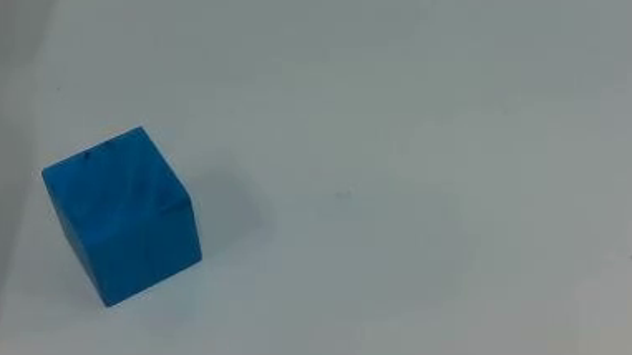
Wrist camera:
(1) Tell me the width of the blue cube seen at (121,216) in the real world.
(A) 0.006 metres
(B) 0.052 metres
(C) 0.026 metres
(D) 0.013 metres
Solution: B
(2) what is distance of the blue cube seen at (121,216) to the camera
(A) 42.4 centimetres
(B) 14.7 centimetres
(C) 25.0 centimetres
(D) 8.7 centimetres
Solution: A
